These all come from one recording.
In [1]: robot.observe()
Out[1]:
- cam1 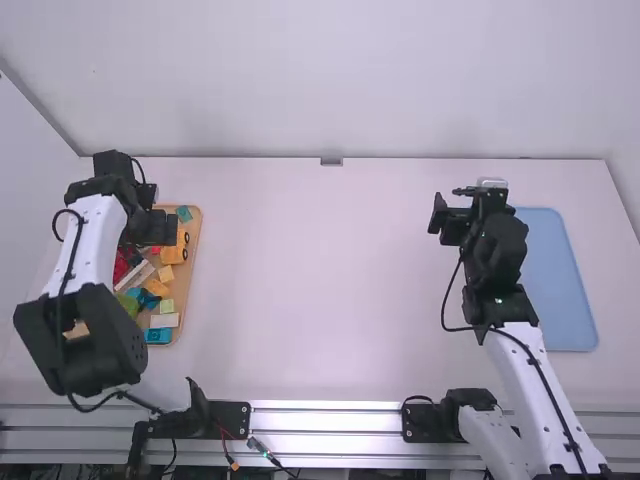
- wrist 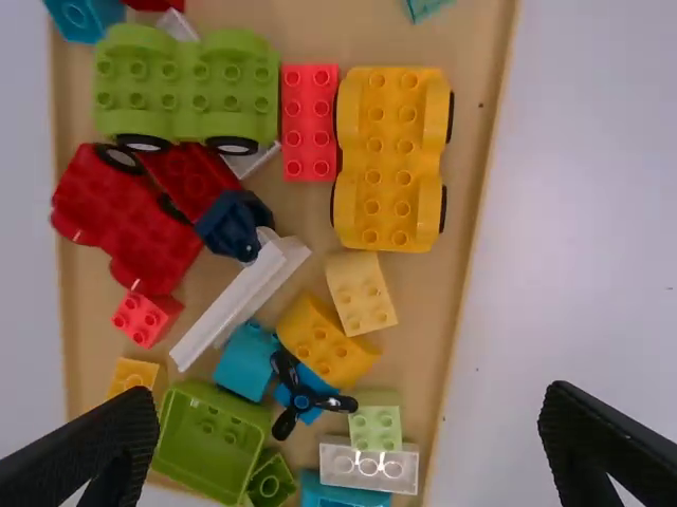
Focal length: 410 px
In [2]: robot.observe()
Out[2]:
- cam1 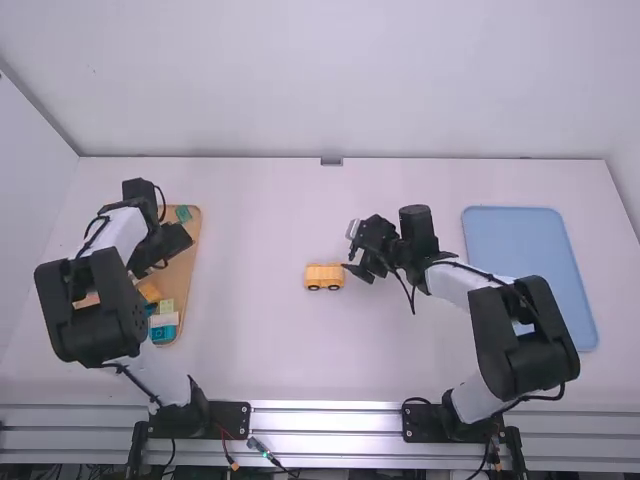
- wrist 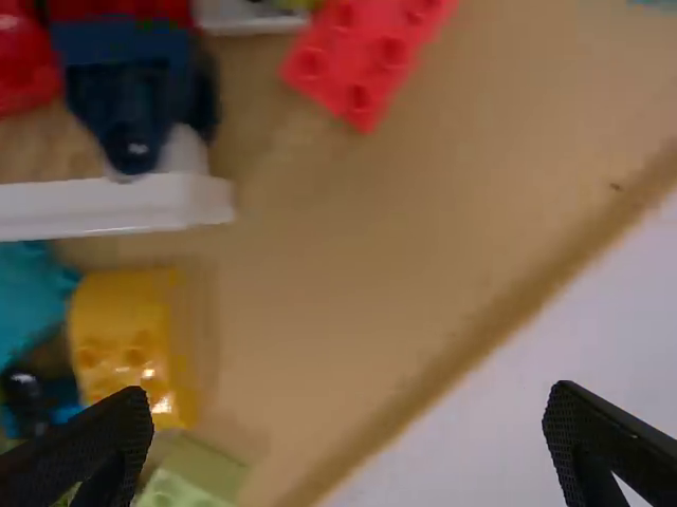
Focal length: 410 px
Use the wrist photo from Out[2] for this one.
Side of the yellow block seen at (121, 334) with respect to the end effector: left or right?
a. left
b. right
a
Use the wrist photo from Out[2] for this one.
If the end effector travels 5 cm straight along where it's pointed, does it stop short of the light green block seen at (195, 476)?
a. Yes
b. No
b
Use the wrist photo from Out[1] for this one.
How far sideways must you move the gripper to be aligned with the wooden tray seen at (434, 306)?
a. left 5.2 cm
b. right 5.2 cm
b
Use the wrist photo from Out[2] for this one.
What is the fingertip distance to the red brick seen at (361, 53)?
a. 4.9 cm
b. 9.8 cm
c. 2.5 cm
b
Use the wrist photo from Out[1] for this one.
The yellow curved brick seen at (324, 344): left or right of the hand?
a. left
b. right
a
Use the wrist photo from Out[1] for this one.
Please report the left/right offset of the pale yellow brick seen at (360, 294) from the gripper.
Right 0.7 cm.
